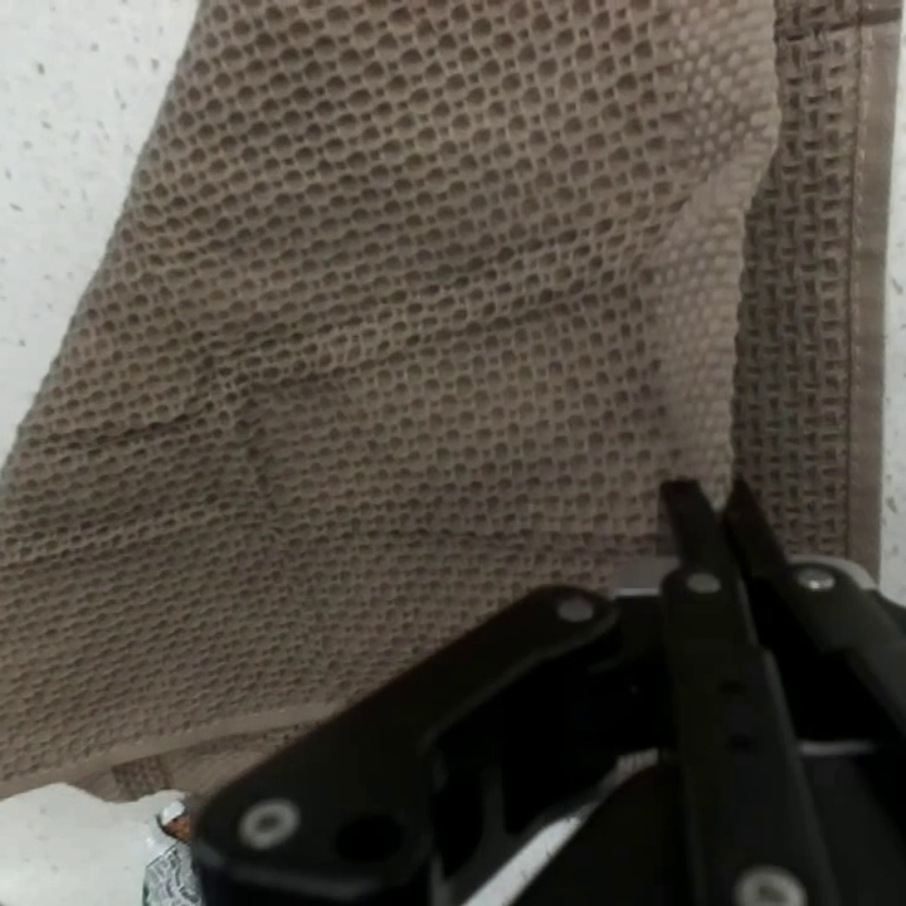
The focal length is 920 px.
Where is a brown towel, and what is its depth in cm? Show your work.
Location: (389, 381)
Endpoints: (30, 412), (877, 412)
Span in the image = 877 - 30 = 847 px
Actual span ~ 19.1 cm
Depth = focal length * actual span / span in the image = 920 * 19.1 / 847 = 20.7 cm
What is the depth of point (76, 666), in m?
0.23
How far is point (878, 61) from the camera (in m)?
0.18
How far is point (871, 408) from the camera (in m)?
0.20
